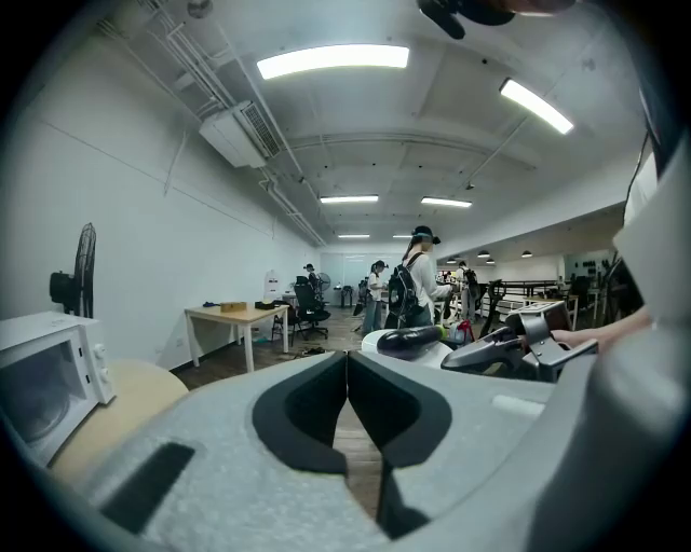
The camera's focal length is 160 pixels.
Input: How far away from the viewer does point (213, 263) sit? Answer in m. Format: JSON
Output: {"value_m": 1.981}
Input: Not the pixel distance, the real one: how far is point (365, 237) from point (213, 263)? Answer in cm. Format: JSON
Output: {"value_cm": 503.3}
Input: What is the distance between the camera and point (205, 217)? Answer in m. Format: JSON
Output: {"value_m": 1.771}
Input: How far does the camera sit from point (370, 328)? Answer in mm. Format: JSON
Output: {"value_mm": 3156}
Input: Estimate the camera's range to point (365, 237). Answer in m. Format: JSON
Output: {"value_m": 6.083}
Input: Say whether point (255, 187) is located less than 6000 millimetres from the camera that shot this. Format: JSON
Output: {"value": true}
